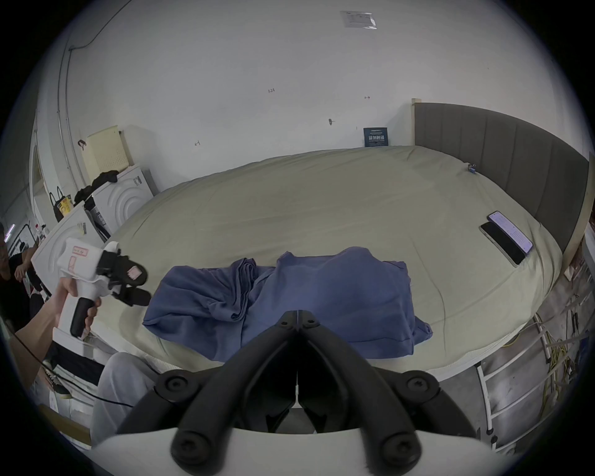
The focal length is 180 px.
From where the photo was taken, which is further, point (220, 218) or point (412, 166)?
point (412, 166)

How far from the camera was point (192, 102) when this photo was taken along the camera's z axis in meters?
0.87

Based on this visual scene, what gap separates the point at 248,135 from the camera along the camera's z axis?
1057mm

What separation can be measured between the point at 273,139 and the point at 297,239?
998 millimetres

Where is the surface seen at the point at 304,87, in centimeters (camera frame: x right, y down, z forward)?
(4.3, -95.5, 84.5)

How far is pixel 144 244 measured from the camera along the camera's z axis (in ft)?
1.65

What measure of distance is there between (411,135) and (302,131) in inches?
31.09

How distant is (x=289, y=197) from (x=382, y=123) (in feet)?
3.26

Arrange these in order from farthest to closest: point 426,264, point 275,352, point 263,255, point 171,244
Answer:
1. point 171,244
2. point 263,255
3. point 426,264
4. point 275,352

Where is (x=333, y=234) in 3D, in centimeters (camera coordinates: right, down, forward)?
(7.3, -0.7, 35.2)

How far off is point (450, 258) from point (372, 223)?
18.0cm

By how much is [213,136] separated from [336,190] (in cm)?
109.0

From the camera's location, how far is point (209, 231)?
17.90 inches

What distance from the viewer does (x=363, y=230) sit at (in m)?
0.34

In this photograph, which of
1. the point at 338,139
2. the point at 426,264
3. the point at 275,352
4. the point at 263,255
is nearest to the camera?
the point at 275,352

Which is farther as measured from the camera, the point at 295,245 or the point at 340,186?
the point at 340,186

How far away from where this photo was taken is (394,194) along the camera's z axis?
434 millimetres

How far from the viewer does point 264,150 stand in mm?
1126

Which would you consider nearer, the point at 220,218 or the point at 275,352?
the point at 275,352

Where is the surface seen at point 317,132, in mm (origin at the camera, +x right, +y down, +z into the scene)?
(132, -704, 1036)

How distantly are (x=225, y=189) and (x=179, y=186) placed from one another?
717 mm

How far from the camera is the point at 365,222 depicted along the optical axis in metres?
0.36

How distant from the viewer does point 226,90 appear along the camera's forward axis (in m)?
0.84
